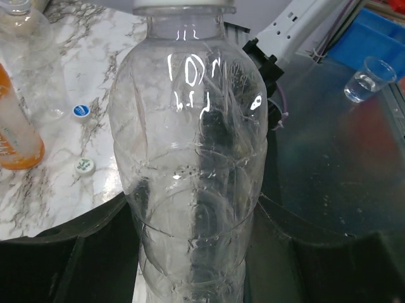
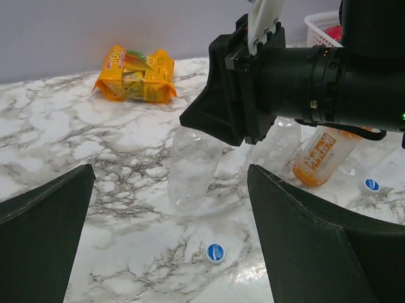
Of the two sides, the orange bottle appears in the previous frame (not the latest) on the left.
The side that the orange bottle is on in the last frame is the right.
